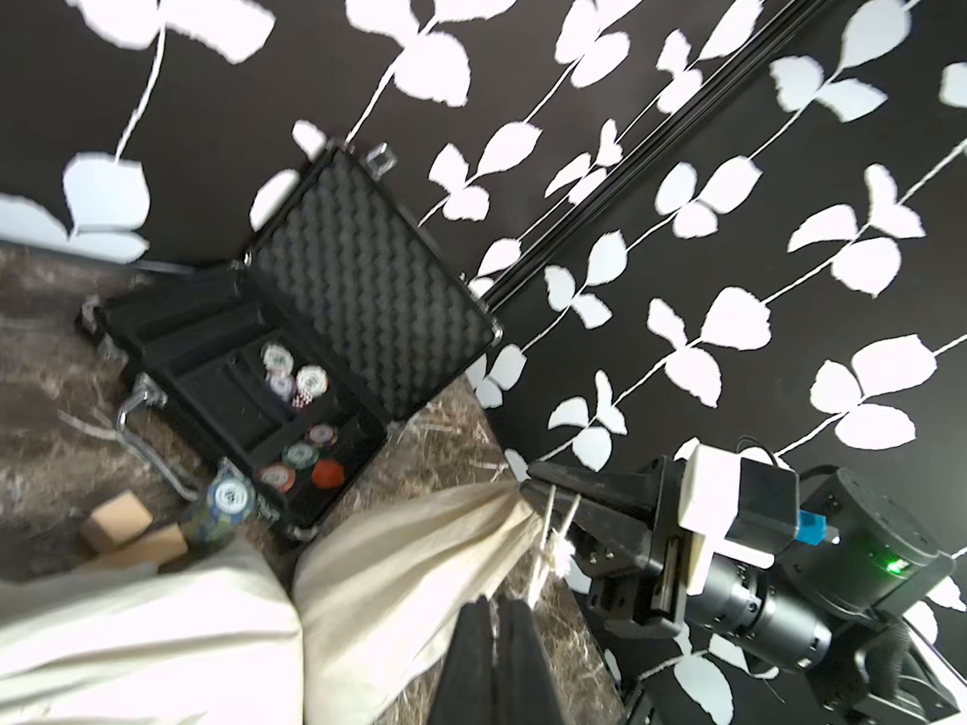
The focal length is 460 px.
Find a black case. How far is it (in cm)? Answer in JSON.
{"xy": [340, 286], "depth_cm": 60.4}
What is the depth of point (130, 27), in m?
0.379
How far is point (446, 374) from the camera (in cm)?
61.6
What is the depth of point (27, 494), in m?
0.349
